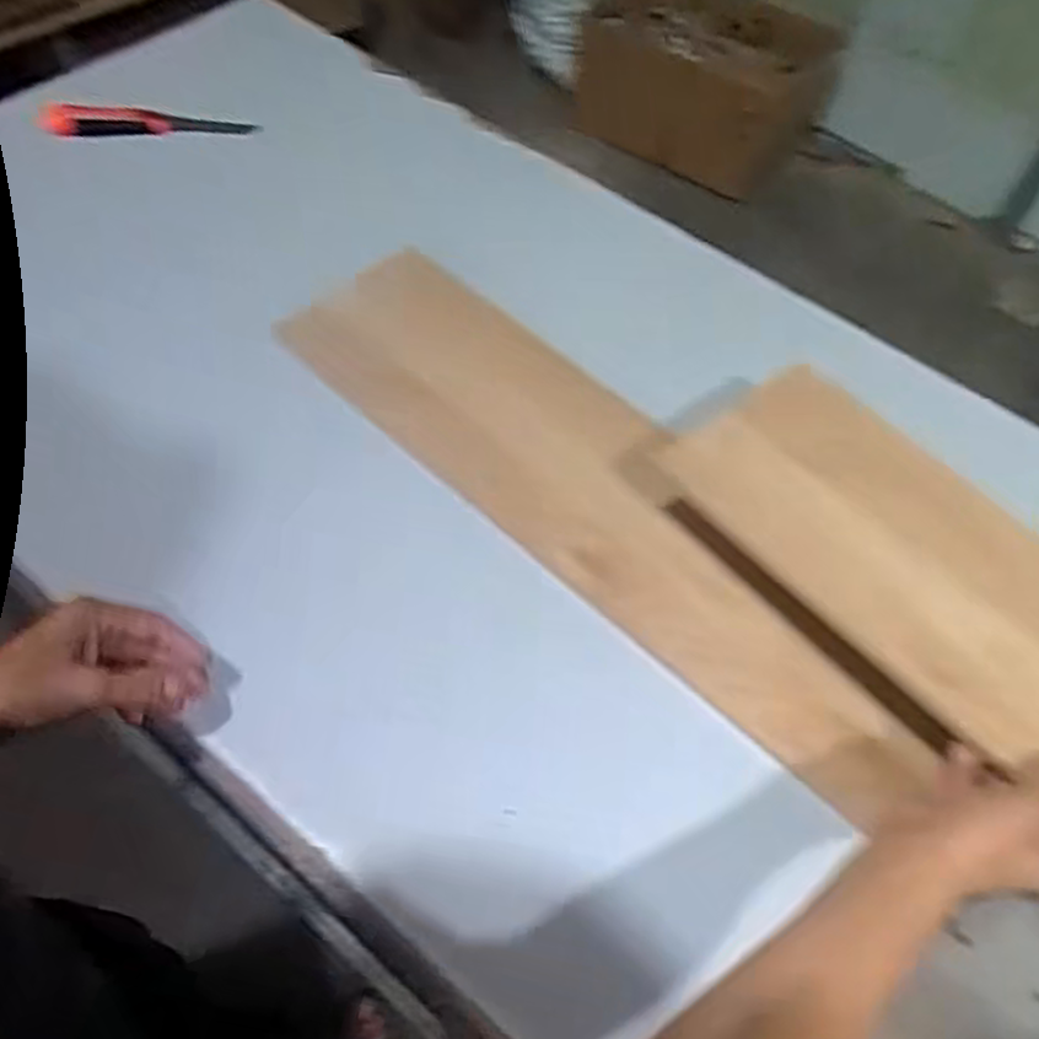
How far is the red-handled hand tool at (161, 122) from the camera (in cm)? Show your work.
Edges: (40, 125), (256, 126)
Actual size parallel to the image plane ≈ 22.2 cm
Size in the image = sqrt((256 - 40)^2 + (126 - 125)^2) = 216 px
Focal length ≈ 880 px
Distance = focal length * actual size / size in the image = 880 * 22.2 / 216 = 90.4 cm
